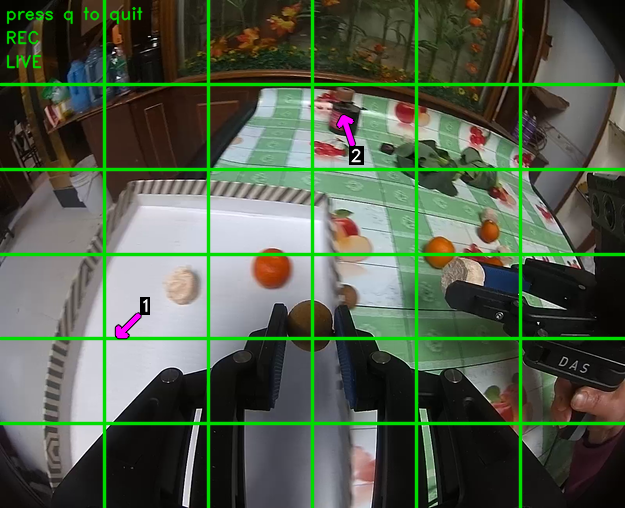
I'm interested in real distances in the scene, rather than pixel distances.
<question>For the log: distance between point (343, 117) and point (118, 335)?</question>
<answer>463 mm</answer>
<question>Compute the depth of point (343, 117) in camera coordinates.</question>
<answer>391 mm</answer>
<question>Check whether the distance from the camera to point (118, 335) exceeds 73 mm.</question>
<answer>yep</answer>
